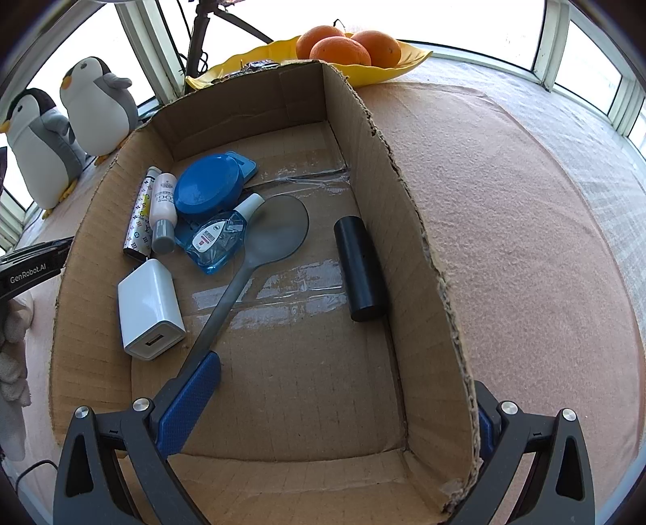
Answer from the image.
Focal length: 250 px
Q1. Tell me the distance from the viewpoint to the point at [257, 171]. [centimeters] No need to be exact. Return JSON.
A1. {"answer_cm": 17}

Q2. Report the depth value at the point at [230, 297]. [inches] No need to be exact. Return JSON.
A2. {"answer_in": 5}

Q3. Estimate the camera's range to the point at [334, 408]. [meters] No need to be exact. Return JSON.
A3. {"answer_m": 0.10}

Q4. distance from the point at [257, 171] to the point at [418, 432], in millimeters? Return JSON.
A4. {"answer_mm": 184}

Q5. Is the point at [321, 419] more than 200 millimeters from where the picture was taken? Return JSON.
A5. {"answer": false}

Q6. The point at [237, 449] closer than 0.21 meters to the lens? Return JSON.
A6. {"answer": true}

